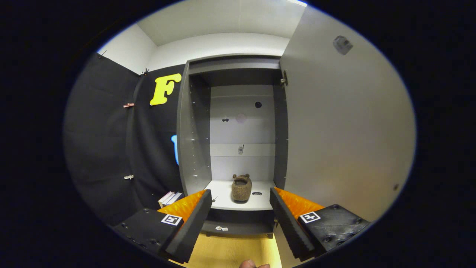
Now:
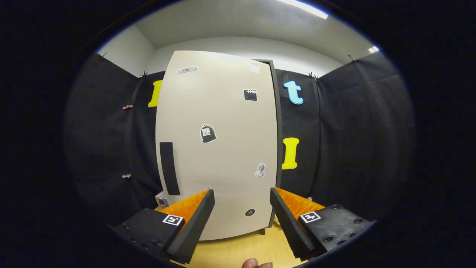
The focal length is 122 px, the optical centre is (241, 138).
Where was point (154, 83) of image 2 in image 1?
[156, 80]
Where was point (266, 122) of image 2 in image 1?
moved
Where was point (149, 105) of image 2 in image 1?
[151, 102]
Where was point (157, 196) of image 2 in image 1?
[160, 201]
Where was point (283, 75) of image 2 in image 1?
hidden
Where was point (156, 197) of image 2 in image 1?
[160, 202]
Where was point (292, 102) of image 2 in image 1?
hidden
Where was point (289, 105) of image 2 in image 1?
hidden
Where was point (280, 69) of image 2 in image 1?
hidden
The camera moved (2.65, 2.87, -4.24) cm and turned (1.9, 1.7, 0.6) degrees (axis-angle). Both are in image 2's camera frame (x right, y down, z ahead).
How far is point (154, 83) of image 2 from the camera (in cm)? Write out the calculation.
Match in image 1: (156, 80)
Lens distortion: too large to triangulate
Depth ≈ 75.1 cm
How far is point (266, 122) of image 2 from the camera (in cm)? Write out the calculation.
Match in image 1: it moved, so can't triangulate
Depth ≈ 34.3 cm
